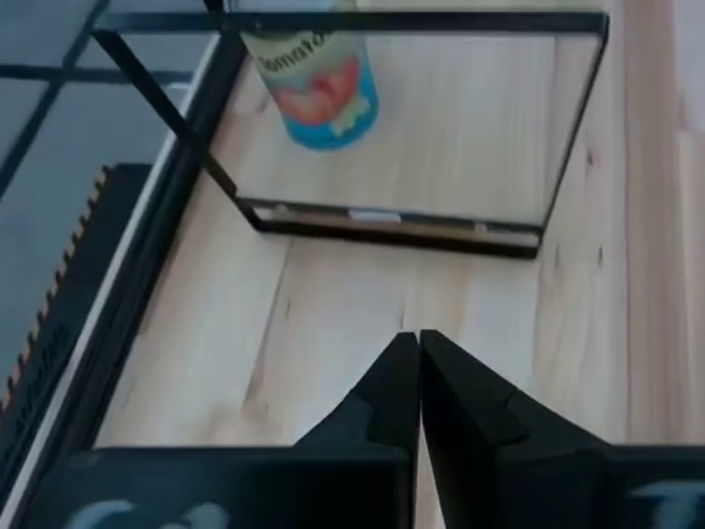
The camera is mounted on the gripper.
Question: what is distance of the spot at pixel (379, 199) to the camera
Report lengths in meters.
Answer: 0.303 m

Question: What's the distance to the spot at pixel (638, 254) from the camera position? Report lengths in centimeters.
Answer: 30.1 cm

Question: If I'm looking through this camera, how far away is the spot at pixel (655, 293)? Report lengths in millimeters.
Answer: 288 mm

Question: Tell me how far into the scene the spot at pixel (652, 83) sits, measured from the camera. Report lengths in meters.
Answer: 0.354 m

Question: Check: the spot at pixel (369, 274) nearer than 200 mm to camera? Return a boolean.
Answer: false

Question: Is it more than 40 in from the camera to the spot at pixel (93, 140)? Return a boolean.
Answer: true

